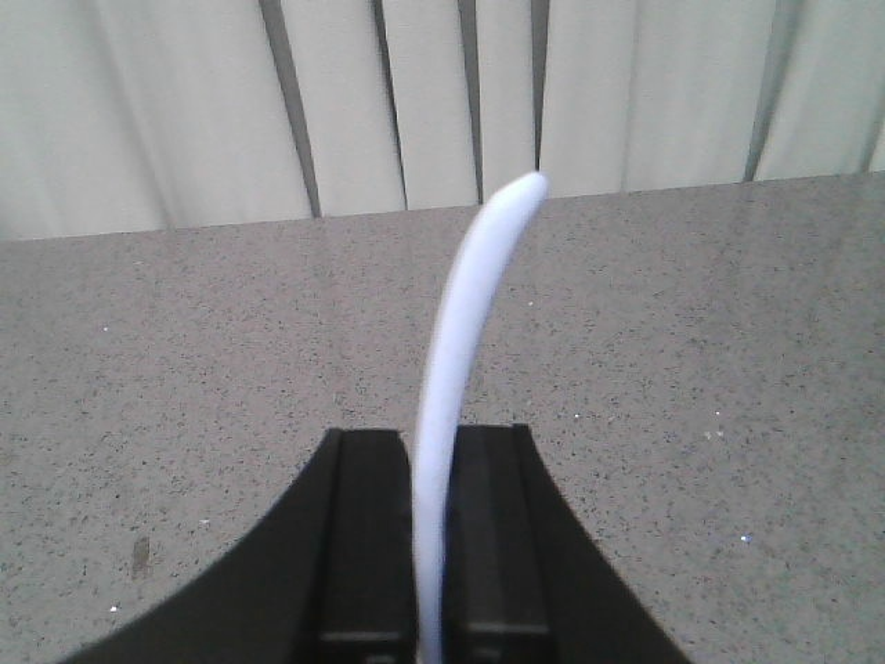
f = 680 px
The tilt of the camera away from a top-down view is 50°.
